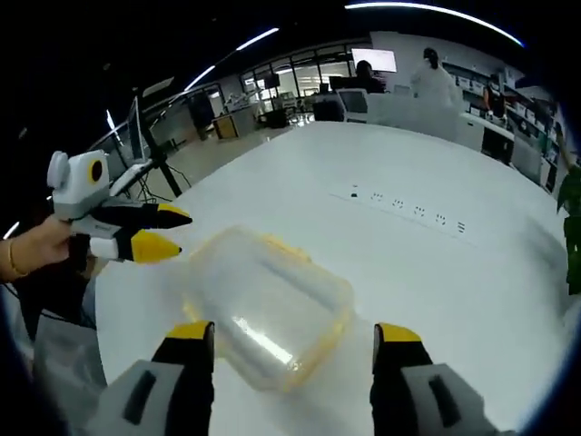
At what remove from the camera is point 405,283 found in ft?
0.644

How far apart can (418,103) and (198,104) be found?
5832mm

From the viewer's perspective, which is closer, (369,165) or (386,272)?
(386,272)

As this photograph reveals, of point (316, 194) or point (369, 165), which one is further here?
point (369, 165)

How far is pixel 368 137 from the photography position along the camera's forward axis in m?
0.589

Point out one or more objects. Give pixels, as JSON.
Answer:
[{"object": "container", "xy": [268, 304]}]

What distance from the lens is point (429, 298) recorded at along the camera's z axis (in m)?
0.173

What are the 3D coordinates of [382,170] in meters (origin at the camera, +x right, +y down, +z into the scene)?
(0.212, -0.146, 0.395)

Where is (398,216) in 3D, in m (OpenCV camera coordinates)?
(0.176, -0.026, 0.279)

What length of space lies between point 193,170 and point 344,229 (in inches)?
136.49

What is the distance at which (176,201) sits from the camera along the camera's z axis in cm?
51.0

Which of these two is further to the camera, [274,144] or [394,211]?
[274,144]

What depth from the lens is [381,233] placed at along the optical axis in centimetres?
26.1

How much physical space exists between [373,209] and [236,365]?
30.5 cm

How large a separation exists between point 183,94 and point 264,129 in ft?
9.637

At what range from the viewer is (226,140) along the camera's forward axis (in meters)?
4.177

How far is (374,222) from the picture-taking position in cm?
28.1

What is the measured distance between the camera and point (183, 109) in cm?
406.9
